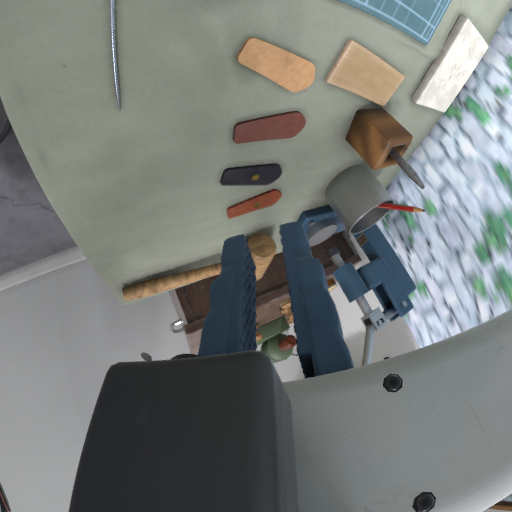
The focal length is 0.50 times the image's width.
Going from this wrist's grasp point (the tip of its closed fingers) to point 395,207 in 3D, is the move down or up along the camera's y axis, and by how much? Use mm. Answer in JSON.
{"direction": "up", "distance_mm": 63}

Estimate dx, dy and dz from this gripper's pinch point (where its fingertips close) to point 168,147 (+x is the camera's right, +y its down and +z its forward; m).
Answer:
(-0.071, -0.088, 0.058)

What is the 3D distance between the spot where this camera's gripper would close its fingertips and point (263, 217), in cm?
24.8

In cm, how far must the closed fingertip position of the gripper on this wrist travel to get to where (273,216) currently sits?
26.1

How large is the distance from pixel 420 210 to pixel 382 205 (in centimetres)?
6.3

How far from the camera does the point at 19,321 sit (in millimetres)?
908

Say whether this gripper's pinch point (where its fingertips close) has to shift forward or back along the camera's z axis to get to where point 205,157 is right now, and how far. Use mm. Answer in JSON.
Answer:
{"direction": "forward", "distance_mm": 88}

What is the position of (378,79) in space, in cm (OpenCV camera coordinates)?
(13.0, -18.7, 20.4)

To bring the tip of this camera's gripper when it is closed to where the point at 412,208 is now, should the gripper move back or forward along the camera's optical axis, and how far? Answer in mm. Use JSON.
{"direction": "forward", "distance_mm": 147}

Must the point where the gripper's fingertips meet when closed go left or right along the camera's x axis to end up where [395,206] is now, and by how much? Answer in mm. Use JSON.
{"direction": "right", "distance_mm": 192}

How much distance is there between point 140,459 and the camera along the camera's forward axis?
0.024m

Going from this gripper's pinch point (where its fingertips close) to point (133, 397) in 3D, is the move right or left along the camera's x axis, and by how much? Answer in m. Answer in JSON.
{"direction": "left", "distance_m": 0.017}

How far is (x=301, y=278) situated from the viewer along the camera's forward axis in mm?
91

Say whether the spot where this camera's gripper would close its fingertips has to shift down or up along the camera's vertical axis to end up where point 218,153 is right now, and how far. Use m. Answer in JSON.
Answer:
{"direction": "up", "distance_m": 0.094}

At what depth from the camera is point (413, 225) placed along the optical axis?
1.522 ft

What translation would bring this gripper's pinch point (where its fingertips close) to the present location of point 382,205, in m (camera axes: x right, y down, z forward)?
(0.182, -0.068, 0.192)

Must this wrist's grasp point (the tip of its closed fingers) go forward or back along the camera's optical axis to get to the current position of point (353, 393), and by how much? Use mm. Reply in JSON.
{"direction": "back", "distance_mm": 93}

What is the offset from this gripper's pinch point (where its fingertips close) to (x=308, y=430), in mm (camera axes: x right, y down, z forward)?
(12, 37, -96)
